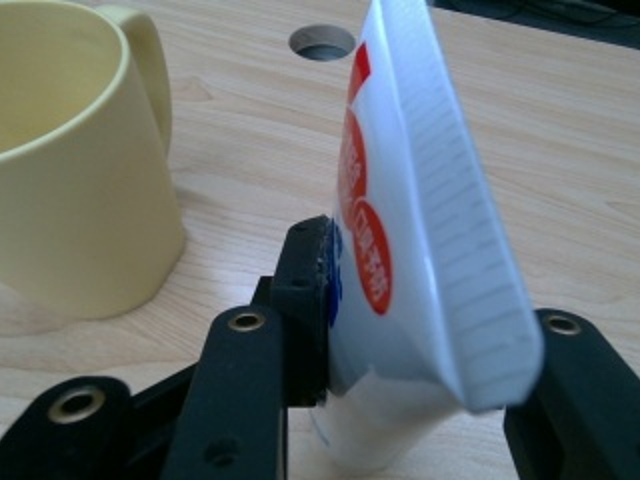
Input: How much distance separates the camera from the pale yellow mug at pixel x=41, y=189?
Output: 0.126 m.
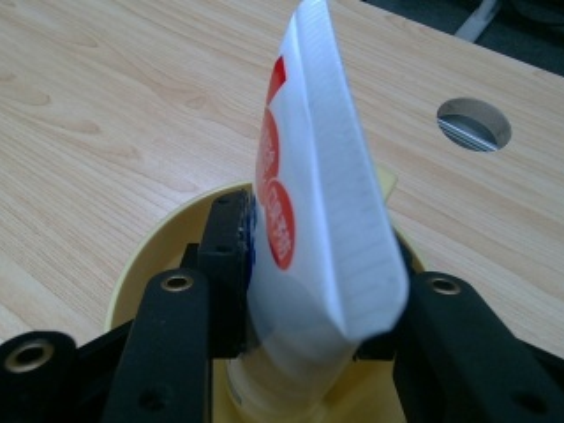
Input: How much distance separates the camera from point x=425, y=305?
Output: 0.070 m.
